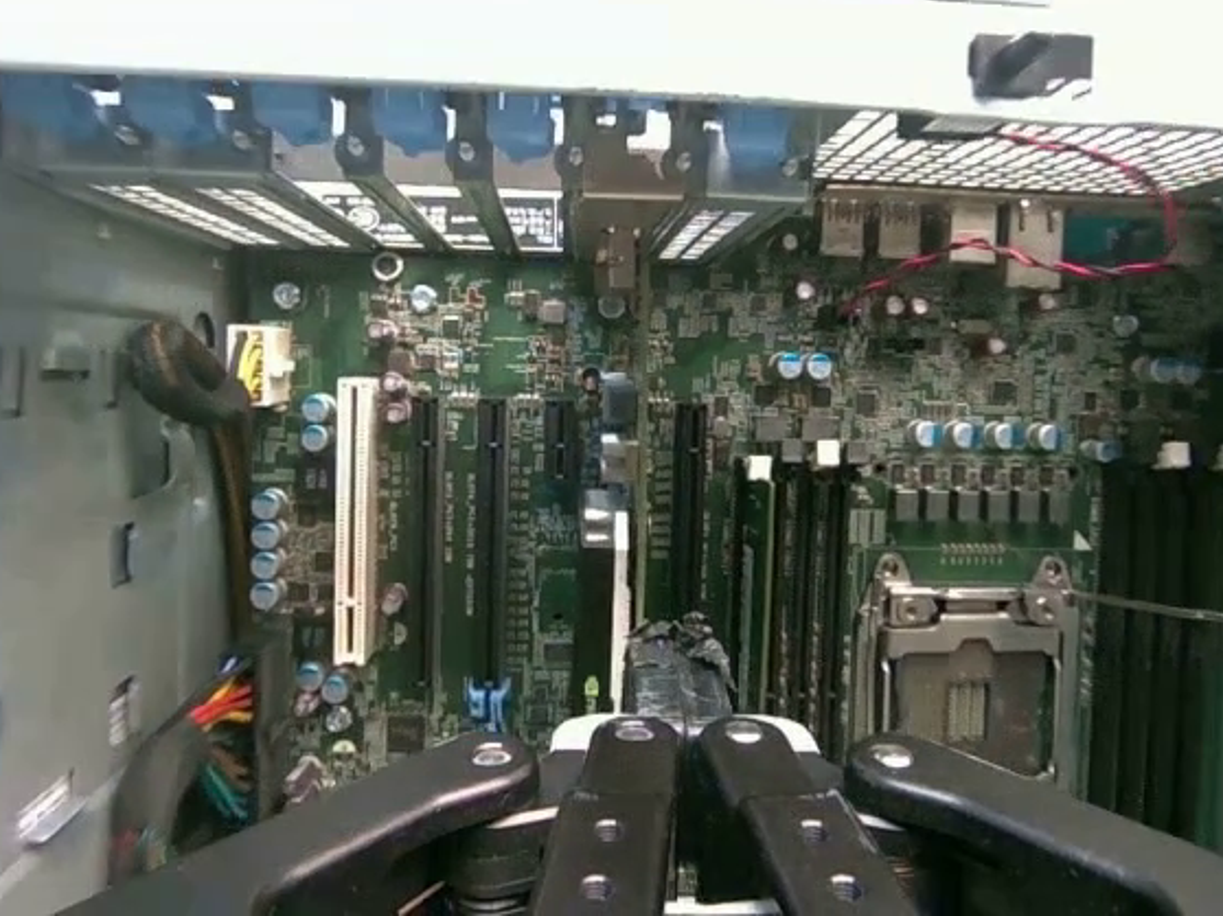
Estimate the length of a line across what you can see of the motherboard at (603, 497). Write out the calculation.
Physical size: about 27.1 cm
Edge pixels: (255, 503), (1099, 489)
Size in the image = sqrt((1099 - 255)^2 + (503 - 489)^2) = 844 px
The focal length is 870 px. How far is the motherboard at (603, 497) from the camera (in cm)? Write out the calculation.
Depth = focal length * physical size / size in the image = 870 * 27.1 / 844 = 27.9 cm
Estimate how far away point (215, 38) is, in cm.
11.7
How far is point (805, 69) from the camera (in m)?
0.12
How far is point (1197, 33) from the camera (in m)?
0.13
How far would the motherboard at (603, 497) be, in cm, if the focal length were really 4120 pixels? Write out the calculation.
Depth = focal length * physical size / size in the image = 4120 * 27.1 / 844 = 132.3 cm
